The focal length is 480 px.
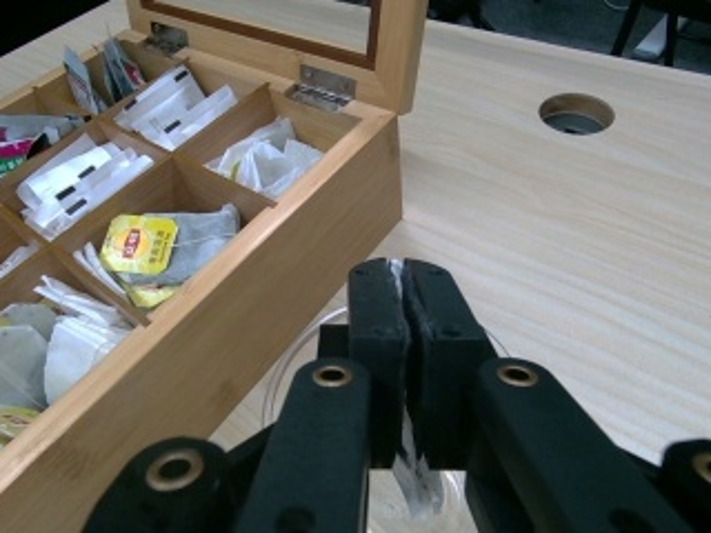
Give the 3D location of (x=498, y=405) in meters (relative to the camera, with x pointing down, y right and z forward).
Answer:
(0.018, 0.019, 0.064)

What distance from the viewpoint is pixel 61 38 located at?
0.519 metres

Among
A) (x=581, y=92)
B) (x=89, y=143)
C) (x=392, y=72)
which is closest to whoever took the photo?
(x=392, y=72)

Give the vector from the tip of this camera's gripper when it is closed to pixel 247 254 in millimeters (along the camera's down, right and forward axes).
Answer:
(-11, -51, 78)

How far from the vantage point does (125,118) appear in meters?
0.275

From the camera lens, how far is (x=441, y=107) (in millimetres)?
362

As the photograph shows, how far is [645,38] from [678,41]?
11.0 cm

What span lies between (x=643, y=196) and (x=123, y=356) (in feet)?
0.940

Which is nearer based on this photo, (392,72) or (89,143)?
(392,72)

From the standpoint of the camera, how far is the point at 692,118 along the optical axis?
32.3 cm

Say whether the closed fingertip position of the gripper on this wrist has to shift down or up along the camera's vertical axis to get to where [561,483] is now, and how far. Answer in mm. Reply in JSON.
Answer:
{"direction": "down", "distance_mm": 16}

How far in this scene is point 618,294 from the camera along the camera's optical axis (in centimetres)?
24.5

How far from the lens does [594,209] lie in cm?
28.3

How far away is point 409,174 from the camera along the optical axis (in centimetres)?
32.0

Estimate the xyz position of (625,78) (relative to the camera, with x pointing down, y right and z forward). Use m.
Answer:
(-0.140, 0.201, 0.359)

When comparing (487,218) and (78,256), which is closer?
(78,256)

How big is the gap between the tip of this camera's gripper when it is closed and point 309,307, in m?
0.139

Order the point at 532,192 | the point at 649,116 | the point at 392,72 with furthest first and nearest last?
the point at 649,116
the point at 532,192
the point at 392,72

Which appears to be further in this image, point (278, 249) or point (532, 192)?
point (532, 192)

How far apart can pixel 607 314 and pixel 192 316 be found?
0.638ft

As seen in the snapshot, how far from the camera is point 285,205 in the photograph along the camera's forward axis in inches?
8.05

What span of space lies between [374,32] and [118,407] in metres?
0.195

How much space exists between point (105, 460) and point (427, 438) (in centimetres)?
14.5

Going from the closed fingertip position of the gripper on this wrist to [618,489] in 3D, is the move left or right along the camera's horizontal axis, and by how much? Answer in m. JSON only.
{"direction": "right", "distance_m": 0.019}

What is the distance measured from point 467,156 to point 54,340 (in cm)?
25.8

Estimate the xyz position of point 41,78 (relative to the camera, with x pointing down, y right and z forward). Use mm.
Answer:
(-120, -201, 305)

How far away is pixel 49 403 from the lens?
0.194 m
